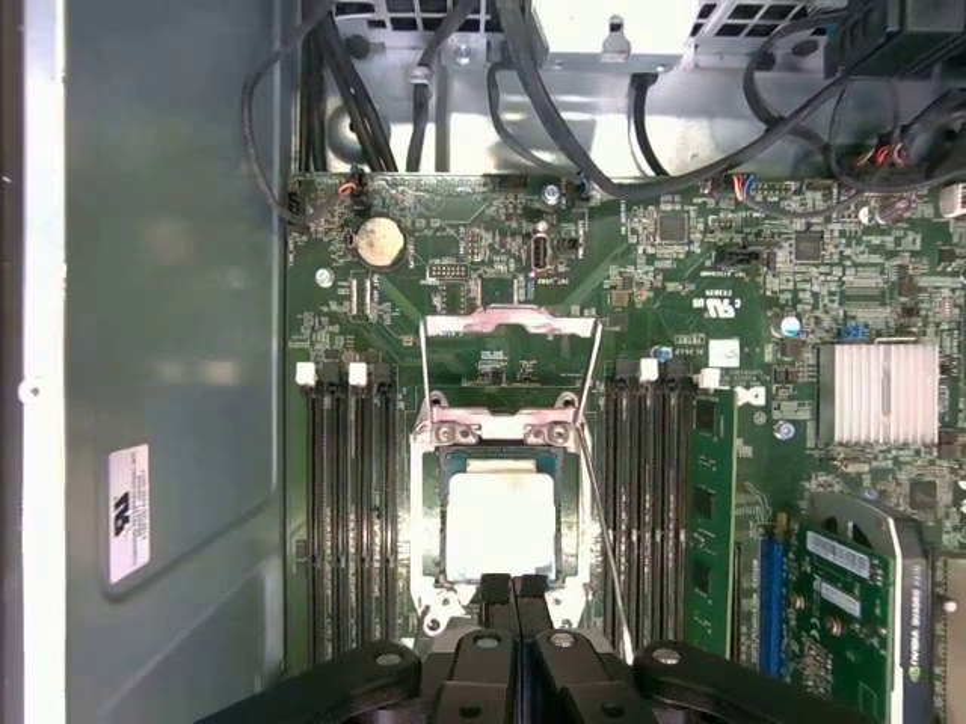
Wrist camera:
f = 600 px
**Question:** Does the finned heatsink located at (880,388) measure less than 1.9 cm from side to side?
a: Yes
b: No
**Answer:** b

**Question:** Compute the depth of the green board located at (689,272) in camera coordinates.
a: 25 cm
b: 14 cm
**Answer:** a

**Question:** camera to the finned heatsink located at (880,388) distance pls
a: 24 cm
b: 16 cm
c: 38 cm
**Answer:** a

